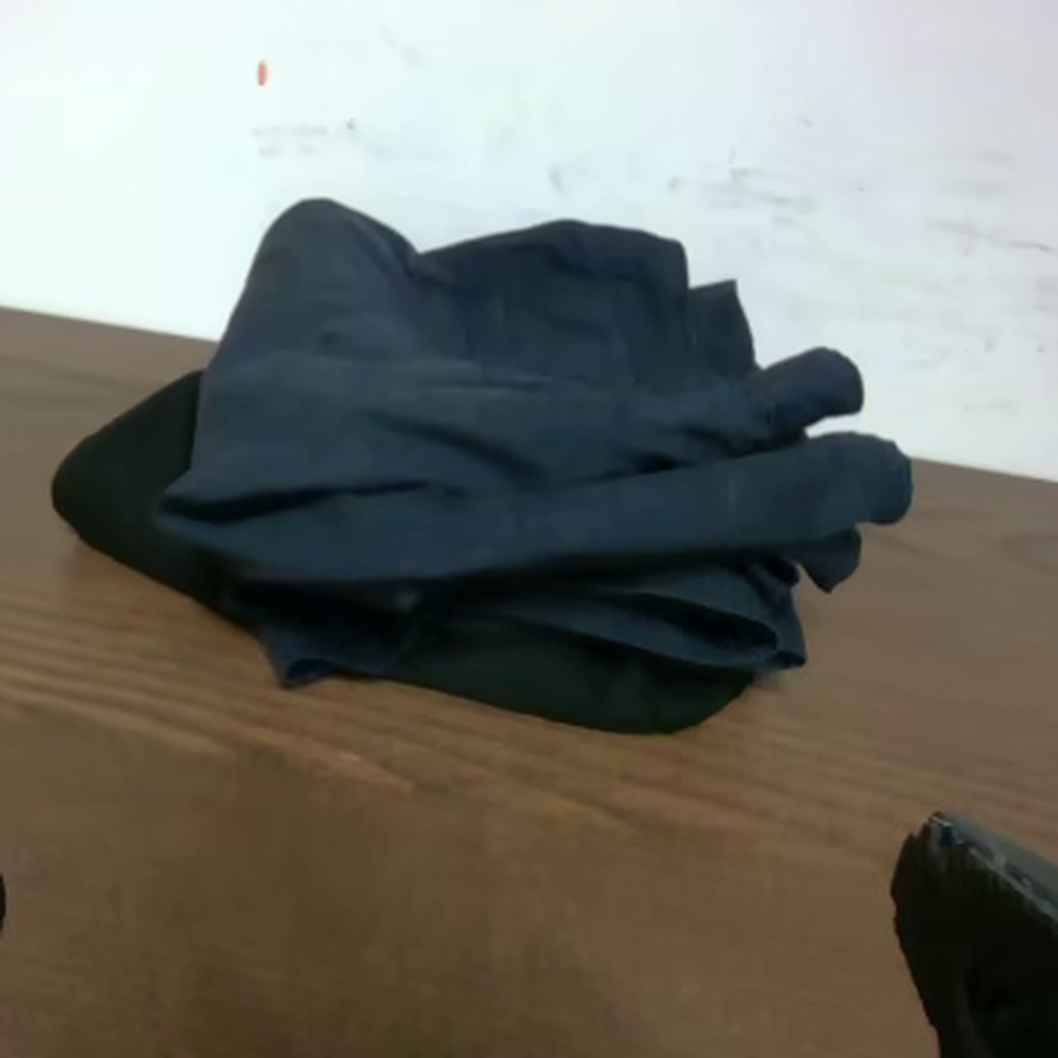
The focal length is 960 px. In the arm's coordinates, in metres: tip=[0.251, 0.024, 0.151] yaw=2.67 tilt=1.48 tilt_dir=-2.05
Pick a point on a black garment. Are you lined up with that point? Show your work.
Black garment: pixel (509, 454)
Spot straight below the gripper: below the image
Offset right in the image ~ 0.026 m
Offset up in the image ~ 0.221 m
Image right, in the arm's axes = (cos(yaw), sin(yaw)) = (cos(2.67), sin(2.67)) = (-0.891, 0.454)
Image up, in the arm's axes = (-sin(yaw), cos(yaw)) = (-0.454, -0.891)
Move = offset right * image right + offset up * image up = 0.026 * (-0.891, 0.454) + 0.221 * (-0.454, -0.891) = (-0.123, -0.185) m
New position = tip + move = (0.251, 0.024) + (-0.123, -0.185) = (0.128, -0.161) m
Distance to move = sqrt((-0.123)**2 + (-0.185)**2) = 0.222 m
Lined up (within 0.02 m)? 0.222 >= 0.02, so no
